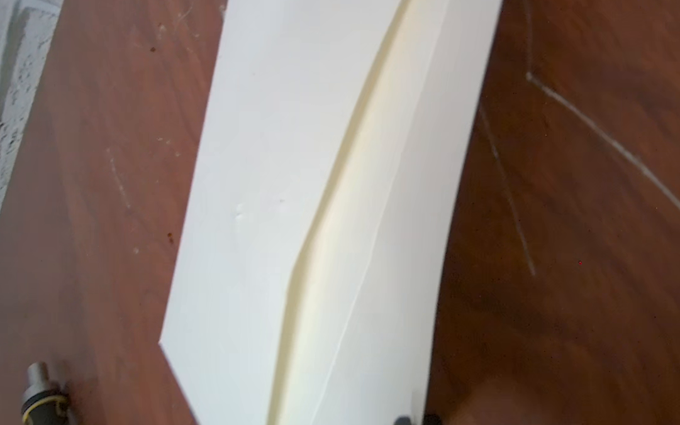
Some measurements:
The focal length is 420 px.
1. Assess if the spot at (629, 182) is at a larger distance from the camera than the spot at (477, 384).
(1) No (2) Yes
(1)
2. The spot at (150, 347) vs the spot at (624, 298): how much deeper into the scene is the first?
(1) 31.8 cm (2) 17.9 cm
(2)
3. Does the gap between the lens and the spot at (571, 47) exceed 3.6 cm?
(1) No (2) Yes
(2)
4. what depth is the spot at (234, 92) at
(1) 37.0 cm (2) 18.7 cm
(2)
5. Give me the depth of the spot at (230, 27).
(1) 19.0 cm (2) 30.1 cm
(1)
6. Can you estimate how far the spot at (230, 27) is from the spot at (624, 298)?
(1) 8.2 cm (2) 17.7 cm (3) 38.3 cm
(2)
